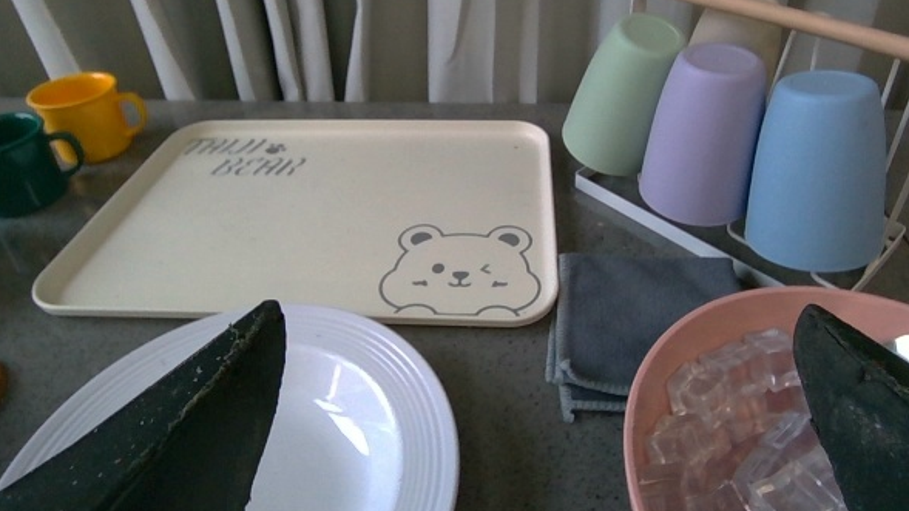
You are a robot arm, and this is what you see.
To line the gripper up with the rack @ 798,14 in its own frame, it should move 7.8 in to the right and 1.5 in down.
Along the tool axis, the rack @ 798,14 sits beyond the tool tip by 13.3 in.
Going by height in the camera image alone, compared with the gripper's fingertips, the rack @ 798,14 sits higher.
